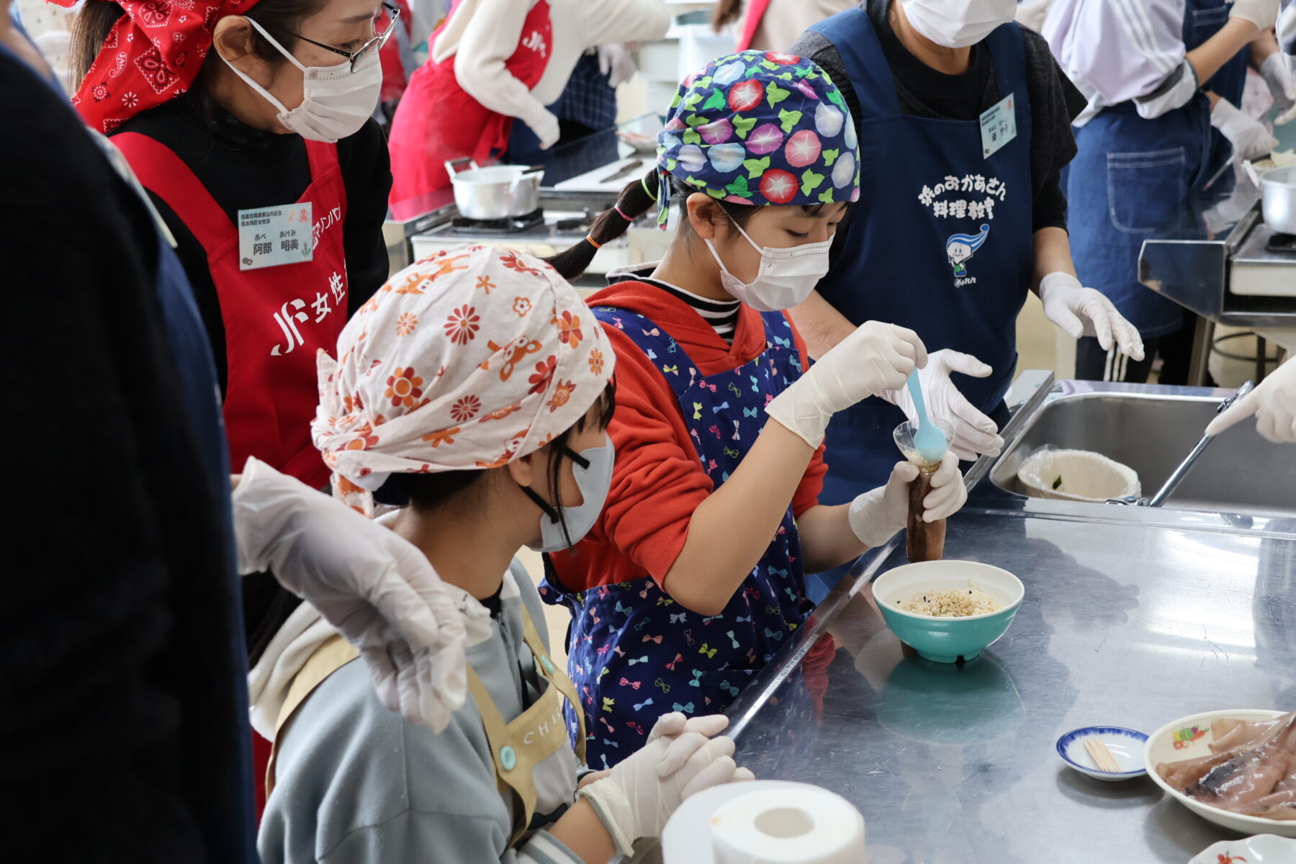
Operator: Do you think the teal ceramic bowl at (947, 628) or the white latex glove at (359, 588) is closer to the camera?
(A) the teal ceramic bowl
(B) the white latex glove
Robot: B
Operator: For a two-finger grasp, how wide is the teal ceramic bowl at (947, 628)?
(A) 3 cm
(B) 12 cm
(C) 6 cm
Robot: B
